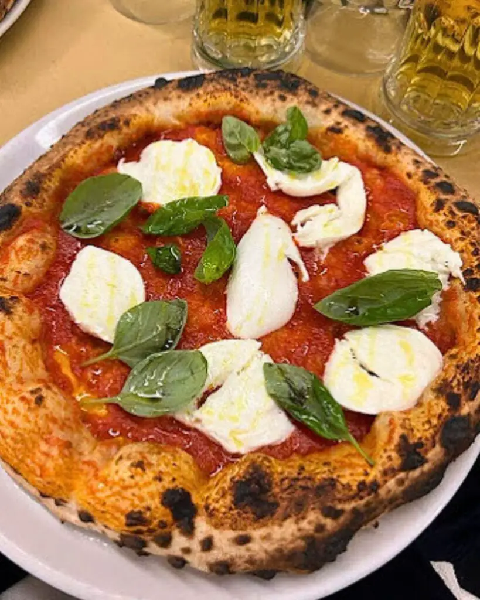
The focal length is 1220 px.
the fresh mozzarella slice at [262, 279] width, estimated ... 5 cm
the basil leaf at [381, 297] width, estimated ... 3 cm
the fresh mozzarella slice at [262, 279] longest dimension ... 8 cm
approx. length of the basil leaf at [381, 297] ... 8 cm
